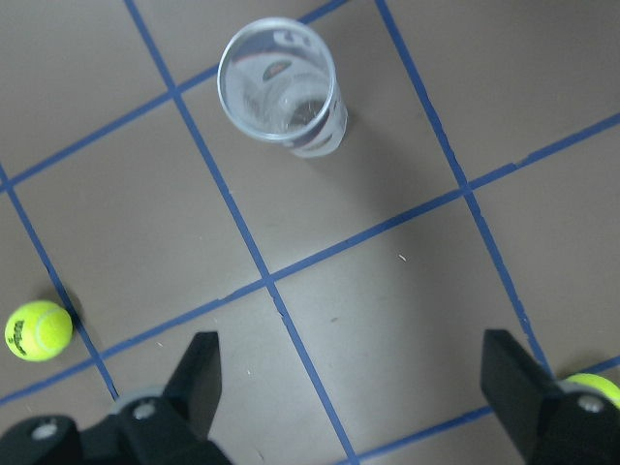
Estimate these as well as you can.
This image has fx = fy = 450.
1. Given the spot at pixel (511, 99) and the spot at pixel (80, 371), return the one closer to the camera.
The spot at pixel (511, 99)
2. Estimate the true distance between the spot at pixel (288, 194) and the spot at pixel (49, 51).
Roughly 0.317 m
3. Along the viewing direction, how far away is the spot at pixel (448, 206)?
Roughly 0.485 m
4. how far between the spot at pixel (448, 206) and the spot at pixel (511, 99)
Roughly 0.126 m
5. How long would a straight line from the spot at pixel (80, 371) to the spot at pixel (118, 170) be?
Roughly 0.252 m
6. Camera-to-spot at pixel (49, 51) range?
Roughly 0.513 m
